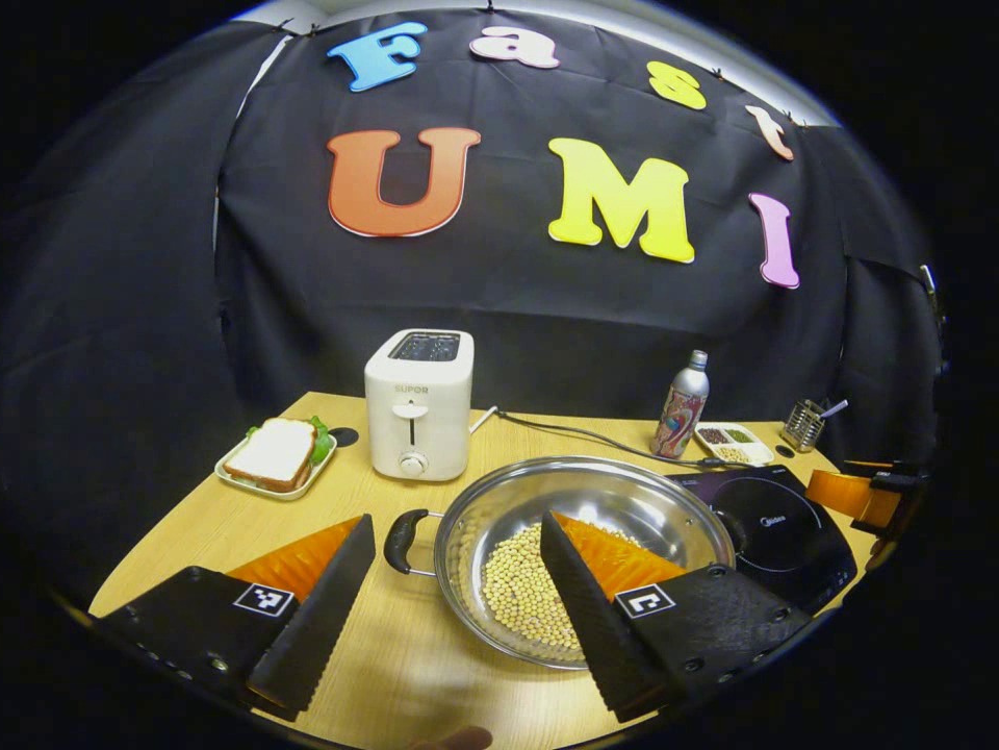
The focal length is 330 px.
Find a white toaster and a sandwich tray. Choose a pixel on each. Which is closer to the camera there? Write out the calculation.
White toaster: at (420, 366), depth: about 35.6 cm
Sandwich tray: at (240, 482), depth: about 31.9 cm
Comparison: 31.9 < 35.6
Closer to the camera: sandwich tray
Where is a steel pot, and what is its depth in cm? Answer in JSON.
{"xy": [600, 491], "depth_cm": 31.6}
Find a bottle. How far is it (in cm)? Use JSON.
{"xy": [689, 392], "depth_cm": 40.4}
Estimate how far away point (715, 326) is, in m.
0.62
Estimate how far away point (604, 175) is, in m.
0.53
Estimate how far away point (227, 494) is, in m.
0.31
